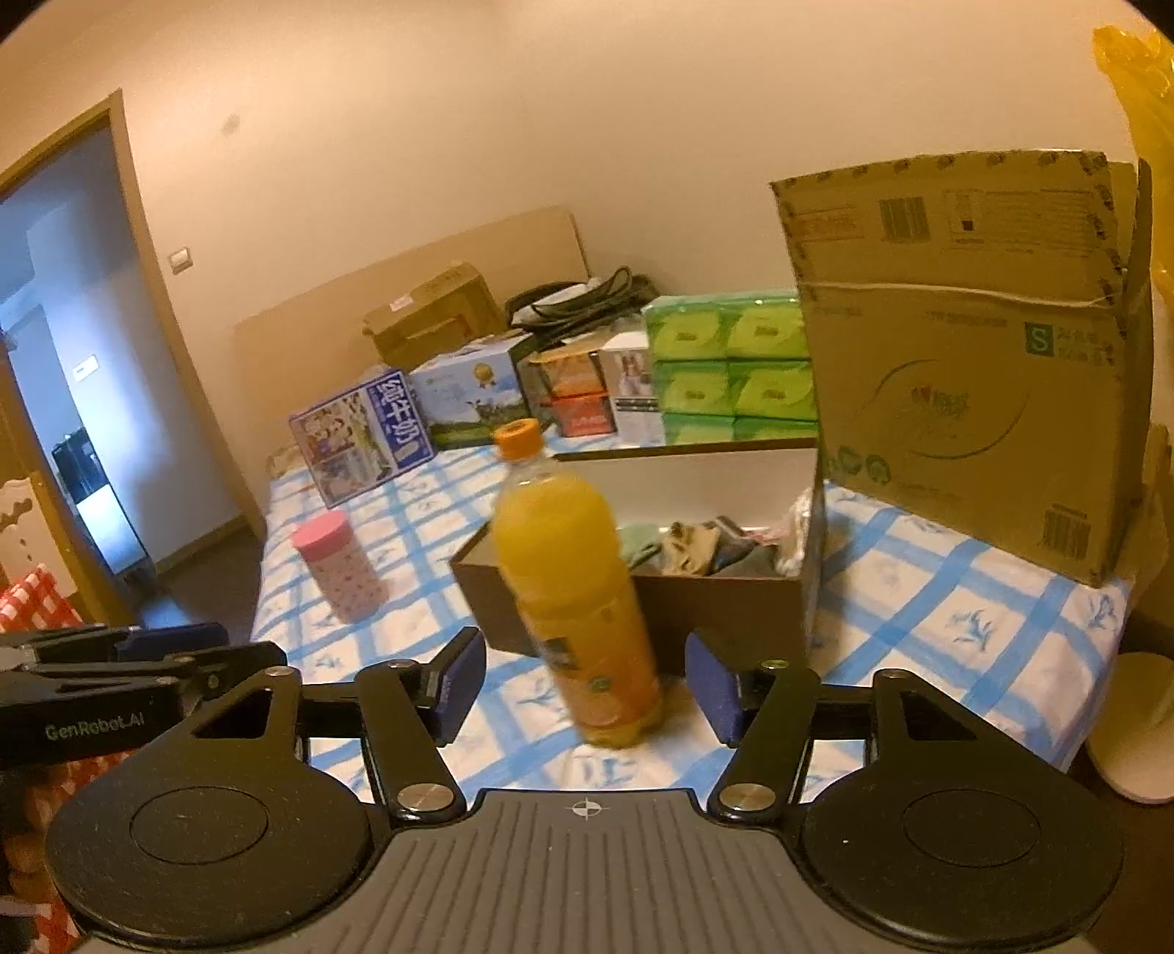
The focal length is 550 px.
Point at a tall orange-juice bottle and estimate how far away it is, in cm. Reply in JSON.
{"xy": [552, 528], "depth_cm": 35.0}
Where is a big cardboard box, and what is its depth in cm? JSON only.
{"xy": [976, 293], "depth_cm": 36.9}
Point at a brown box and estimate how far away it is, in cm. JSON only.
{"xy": [454, 310], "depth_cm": 167.5}
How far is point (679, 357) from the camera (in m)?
0.780
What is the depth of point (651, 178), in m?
1.460
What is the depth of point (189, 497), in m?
2.524
